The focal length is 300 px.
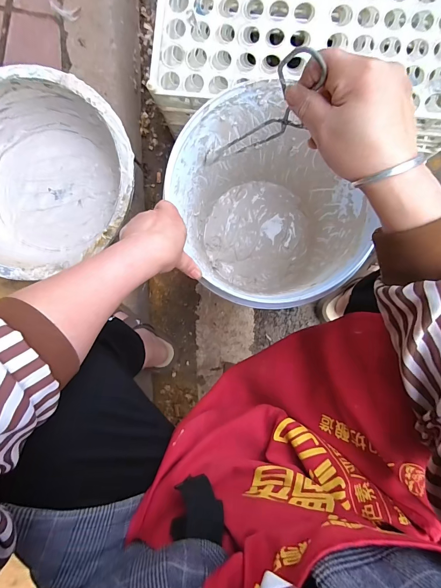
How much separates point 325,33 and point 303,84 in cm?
45.0

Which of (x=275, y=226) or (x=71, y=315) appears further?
(x=275, y=226)

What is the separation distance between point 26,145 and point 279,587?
2.711 ft

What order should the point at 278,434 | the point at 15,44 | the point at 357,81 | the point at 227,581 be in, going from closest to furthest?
the point at 227,581, the point at 357,81, the point at 278,434, the point at 15,44

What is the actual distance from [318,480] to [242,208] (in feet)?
1.927

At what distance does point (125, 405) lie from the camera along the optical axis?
1.098 feet

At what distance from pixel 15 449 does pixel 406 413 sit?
0.348 metres

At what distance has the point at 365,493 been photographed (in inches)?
11.85

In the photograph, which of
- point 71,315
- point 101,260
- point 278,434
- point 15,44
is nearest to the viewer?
point 71,315

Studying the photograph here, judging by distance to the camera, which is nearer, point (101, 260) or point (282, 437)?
point (101, 260)

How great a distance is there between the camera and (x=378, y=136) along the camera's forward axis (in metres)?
0.212

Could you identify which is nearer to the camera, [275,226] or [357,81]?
[357,81]

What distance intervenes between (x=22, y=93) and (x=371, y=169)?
691 mm

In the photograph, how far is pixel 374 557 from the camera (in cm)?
16.5

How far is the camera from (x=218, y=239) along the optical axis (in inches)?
29.47

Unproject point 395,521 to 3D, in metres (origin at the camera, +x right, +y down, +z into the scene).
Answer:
(0.167, 0.217, 0.290)

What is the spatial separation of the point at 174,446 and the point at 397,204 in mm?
332

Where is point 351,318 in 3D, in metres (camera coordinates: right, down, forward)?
(0.166, 0.031, 0.386)

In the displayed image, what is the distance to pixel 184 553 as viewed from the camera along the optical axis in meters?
0.205

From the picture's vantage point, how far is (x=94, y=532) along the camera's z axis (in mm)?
288

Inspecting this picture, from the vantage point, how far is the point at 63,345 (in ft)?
0.773

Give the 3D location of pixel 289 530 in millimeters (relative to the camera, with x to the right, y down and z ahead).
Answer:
(55, 191, 246)

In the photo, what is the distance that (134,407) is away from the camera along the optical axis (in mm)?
342
